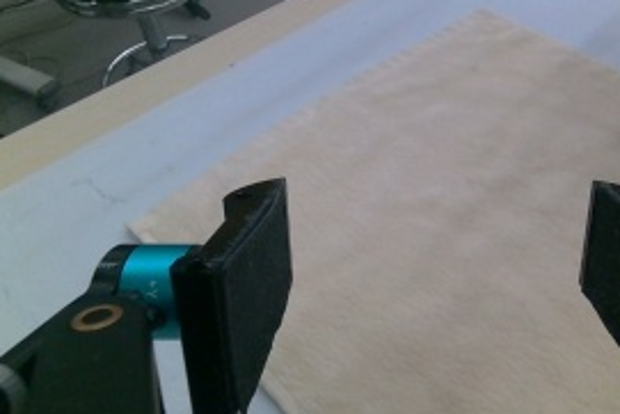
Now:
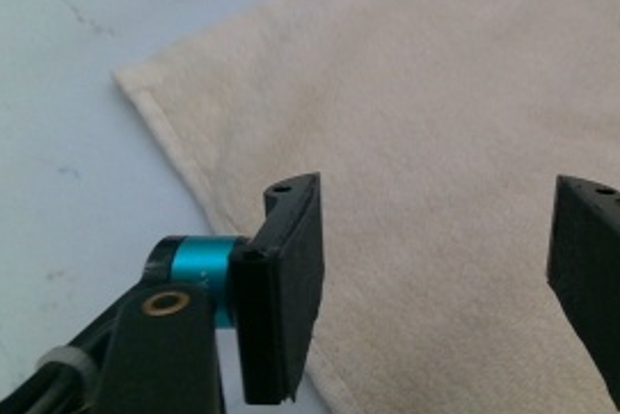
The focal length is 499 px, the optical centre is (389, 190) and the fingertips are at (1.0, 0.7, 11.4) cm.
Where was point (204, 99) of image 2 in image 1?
[181, 231]
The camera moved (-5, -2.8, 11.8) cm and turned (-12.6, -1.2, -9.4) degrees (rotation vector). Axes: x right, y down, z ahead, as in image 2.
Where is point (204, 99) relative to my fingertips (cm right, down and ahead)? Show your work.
Same point in image 1: (181, 231)
Lens distortion: small, but the shift is too small to rely on once the turn is undone
Depth ≈ 17.6 cm
Right of the camera = (x − centre x) × depth / focal length = (204 − 389) × 17.6 / 499 = -6.5 cm
Down from the camera = (y − centre y) × depth / focal length = (99 − 190) × 17.6 / 499 = -3.2 cm
Offset = (right, down, depth) − fingertips = (-6.5, -3.2, 17.6) − (1.0, 0.7, 11.4) = (-7.5, -3.9, 6.2) cm
Would closing now pinch that exact spot? no
